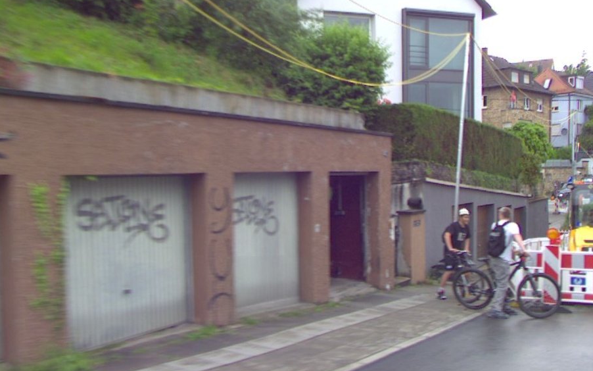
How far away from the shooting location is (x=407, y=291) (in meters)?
13.4

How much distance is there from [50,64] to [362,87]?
10955 millimetres

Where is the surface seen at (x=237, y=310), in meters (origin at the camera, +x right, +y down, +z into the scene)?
(-0.88, 1.79, 9.62)

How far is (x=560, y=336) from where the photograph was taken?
9.01 m

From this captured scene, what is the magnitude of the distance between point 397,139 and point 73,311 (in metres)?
11.5

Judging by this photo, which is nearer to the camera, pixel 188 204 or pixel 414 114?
pixel 188 204

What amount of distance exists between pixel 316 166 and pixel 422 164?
20.6 feet

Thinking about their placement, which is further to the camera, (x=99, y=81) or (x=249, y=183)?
(x=249, y=183)

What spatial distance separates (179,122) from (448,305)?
6295 millimetres

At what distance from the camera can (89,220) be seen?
7.28m

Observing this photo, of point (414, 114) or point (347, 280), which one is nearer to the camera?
point (347, 280)

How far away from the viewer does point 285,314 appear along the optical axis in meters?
9.94

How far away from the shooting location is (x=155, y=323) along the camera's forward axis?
8.16 m

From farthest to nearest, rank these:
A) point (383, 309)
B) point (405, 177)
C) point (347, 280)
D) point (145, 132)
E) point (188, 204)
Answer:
point (405, 177), point (347, 280), point (383, 309), point (188, 204), point (145, 132)

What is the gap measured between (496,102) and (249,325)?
65.1 m

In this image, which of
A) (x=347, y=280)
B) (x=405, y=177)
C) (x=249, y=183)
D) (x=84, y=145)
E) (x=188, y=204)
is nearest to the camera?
(x=84, y=145)

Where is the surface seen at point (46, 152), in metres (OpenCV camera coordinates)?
(-2.51, -0.31, 6.40)

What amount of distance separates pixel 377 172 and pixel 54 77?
25.7ft

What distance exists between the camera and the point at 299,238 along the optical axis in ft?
36.7

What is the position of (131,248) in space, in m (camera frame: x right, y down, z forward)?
(-2.02, 0.74, 7.85)

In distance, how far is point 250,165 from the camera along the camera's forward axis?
9.34 m

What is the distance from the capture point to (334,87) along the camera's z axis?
56.3 ft

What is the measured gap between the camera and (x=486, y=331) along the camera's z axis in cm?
929
